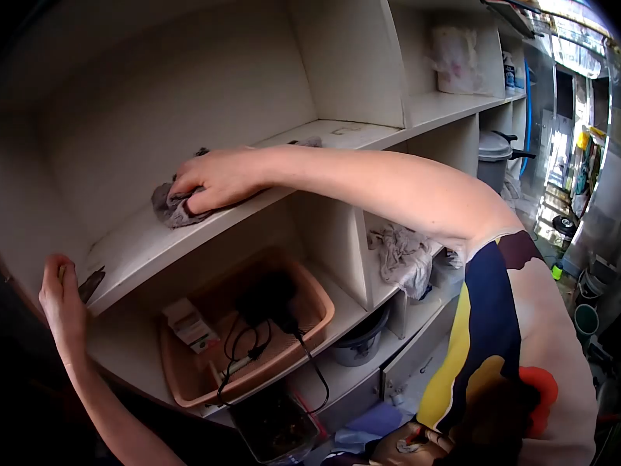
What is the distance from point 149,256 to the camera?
0.225m

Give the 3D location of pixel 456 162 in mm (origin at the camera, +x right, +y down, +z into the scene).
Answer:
(415, -206, 571)

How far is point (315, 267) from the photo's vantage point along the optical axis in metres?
0.683

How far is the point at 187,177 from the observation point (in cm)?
24.4

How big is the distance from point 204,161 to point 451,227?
0.265 meters

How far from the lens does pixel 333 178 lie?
8.33 inches

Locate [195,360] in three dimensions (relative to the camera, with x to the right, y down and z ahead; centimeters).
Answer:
(-29.0, 31.5, 48.4)

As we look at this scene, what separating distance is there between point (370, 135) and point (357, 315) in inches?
15.23

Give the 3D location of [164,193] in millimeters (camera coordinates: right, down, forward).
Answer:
(-193, -54, 272)

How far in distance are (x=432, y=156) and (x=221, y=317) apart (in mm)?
733

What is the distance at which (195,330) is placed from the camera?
1.560 feet

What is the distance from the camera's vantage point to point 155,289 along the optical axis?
0.447m

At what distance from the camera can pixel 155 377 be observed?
34.1 centimetres

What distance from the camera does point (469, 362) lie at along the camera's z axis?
0.153m

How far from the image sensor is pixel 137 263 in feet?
0.728
